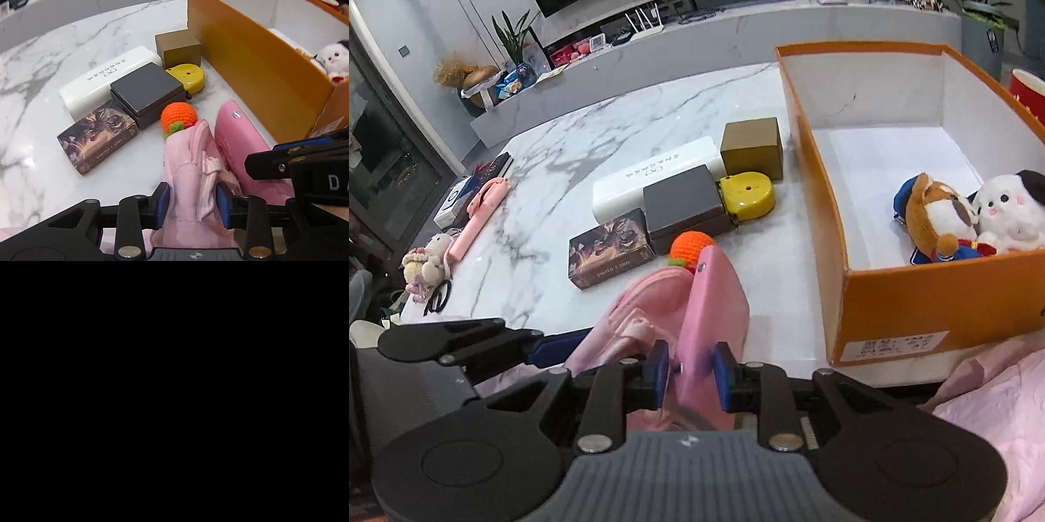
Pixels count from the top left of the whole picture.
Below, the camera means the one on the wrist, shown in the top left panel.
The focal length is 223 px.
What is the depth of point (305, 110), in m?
0.206
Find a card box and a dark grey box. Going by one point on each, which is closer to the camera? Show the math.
Card box: pixel (97, 135), depth ≈ 23.2 cm
Dark grey box: pixel (147, 93), depth ≈ 25.9 cm
Depths: 23.2 < 25.9
Answer: card box
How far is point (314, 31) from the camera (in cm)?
36.0
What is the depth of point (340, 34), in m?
0.309
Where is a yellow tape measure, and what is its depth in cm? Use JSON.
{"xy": [188, 77], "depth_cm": 30.6}
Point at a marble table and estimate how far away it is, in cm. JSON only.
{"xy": [31, 85], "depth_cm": 32.2}
